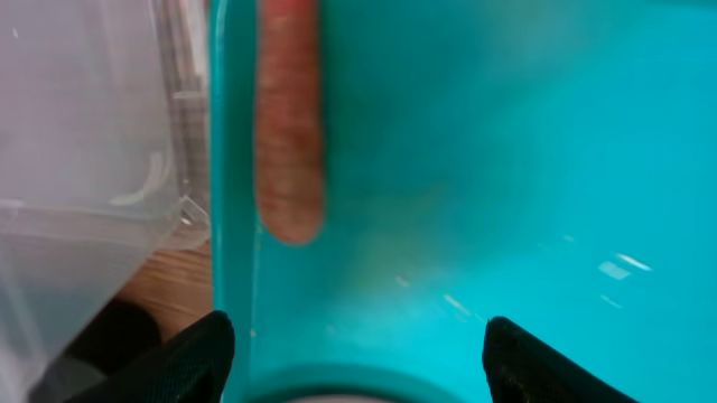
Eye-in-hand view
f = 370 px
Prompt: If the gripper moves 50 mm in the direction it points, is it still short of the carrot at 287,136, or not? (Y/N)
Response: Y

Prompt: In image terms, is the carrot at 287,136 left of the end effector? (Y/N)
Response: Y

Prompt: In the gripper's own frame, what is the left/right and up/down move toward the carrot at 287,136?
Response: left: 28 mm, up: 32 mm

